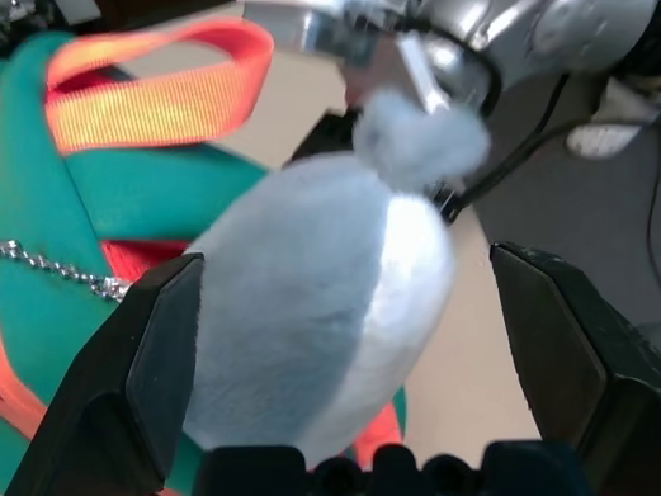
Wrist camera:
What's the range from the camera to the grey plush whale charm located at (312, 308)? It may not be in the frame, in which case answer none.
101 mm
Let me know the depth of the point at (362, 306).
101 mm
